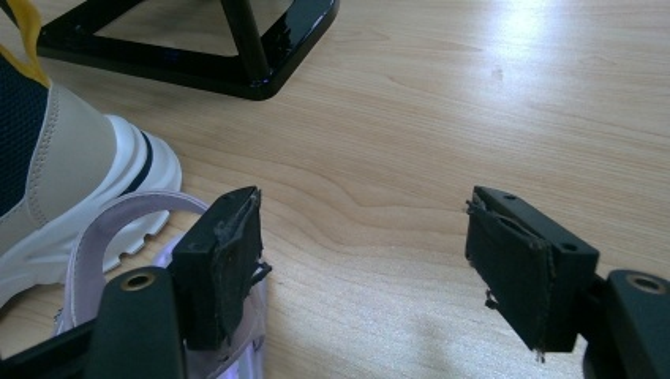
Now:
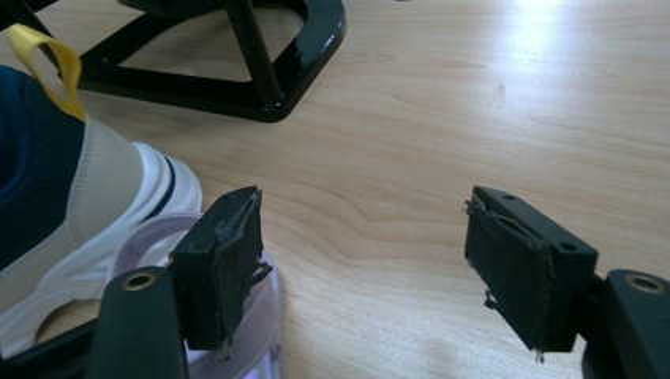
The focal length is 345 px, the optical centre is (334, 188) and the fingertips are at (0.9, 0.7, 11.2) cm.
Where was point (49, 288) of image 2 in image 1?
[8, 271]
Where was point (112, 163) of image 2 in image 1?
[80, 135]
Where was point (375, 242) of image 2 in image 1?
[366, 228]
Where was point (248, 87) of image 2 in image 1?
[234, 62]
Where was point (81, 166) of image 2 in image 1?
[43, 136]
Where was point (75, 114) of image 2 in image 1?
[35, 77]
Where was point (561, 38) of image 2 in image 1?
[560, 24]
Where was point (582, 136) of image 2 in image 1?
[580, 124]
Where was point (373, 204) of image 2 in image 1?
[365, 188]
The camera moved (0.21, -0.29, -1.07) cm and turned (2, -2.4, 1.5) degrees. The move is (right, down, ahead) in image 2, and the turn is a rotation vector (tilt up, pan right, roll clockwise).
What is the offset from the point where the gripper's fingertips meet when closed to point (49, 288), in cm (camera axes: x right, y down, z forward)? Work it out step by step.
Same point in image 1: (8, 271)
Lens distortion: small
With the camera's turn undone = (8, 271) rotated by (-2, 2.4, -1.5) degrees = (34, 289)
Shift in x = 34 - 49 = -15 px
Pixels from centre = 34 - 334 = -300 px
Depth = (focal length * move right - pixels from centre * move ahead) / shift = (345 * 0.21 - (-300) * (-1.07)) / (-15) = (72.45 - 321) / (-15) = -248.55 / (-15) = 16.6 cm
Right of the camera: about -13.9 cm
Down from the camera: about 4.8 cm
Offset = (right, down, depth) - fingertips = (-13.9, 4.8, 16.6) - (0.9, 0.7, 11.2) = (-14.8, 4.1, 5.4) cm
Between the fingers? no
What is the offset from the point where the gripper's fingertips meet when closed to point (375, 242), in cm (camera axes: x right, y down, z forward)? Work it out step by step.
Same point in image 1: (366, 228)
Lens distortion: small
With the camera's turn undone = (366, 228) rotated by (-2, 2.4, -1.5) degrees = (382, 239)
Shift in x = 382 - 375 = 7 px, too small to triangulate
Estimated depth: about 18.2 cm
Right of the camera = (x - centre x) * depth / focal length = (375 - 334) * 18.2 / 345 = 2.2 cm
Down from the camera = (y - centre y) * depth / focal length = (242 - 188) * 18.2 / 345 = 2.8 cm
Offset = (right, down, depth) - fingertips = (2.2, 2.8, 18.2) - (0.9, 0.7, 11.2) = (1.3, 2.1, 7.0) cm
Between the fingers? no
